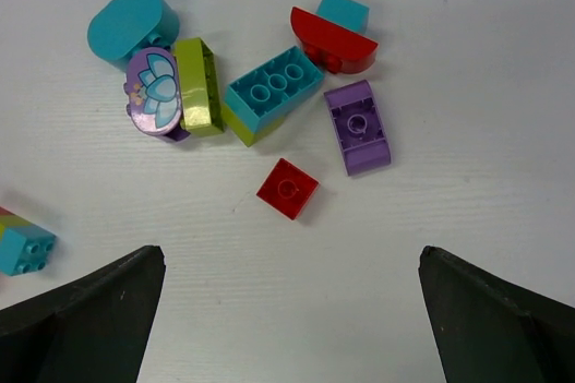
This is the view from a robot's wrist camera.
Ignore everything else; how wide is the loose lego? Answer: Roughly 3.6 cm
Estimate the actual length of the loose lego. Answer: Roughly 7.2 cm
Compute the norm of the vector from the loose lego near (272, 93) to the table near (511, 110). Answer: Roughly 16.7 cm
